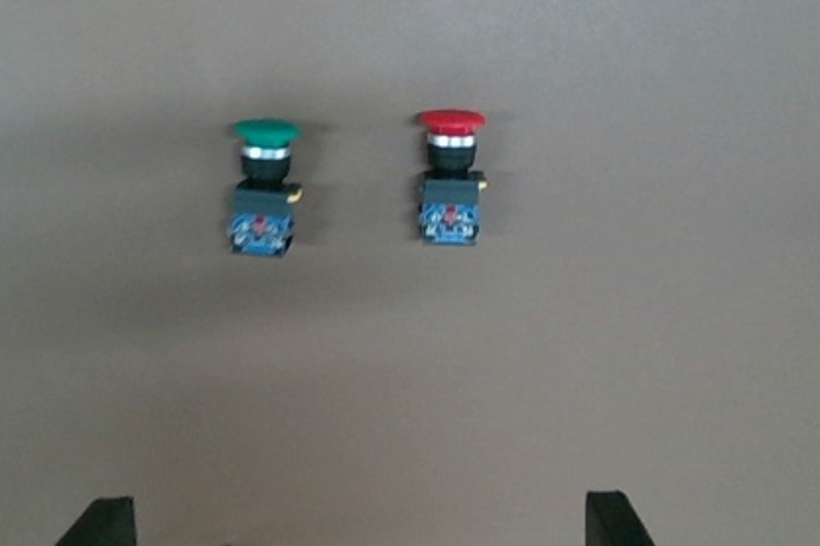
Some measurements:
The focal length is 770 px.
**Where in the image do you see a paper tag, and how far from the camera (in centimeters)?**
I can't answer that: there isn't a paper tag in the photo.

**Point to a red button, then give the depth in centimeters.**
column 448, row 178, 45 centimetres

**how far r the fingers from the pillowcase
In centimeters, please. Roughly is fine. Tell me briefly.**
The camera can't see the pillowcase from here.

